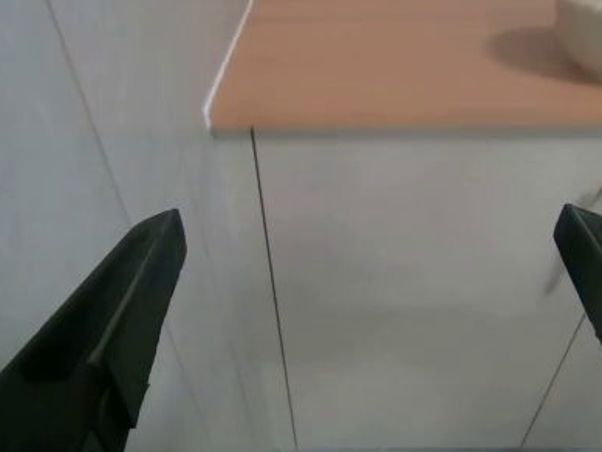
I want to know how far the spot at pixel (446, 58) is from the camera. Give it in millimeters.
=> 447 millimeters.
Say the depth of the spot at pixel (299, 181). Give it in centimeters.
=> 43.2 centimeters.
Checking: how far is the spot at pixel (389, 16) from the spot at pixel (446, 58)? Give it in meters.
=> 0.136 meters.
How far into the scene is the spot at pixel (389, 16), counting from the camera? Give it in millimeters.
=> 553 millimeters.
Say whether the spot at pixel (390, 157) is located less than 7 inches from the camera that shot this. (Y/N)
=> N.
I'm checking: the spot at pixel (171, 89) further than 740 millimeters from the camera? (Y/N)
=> N.
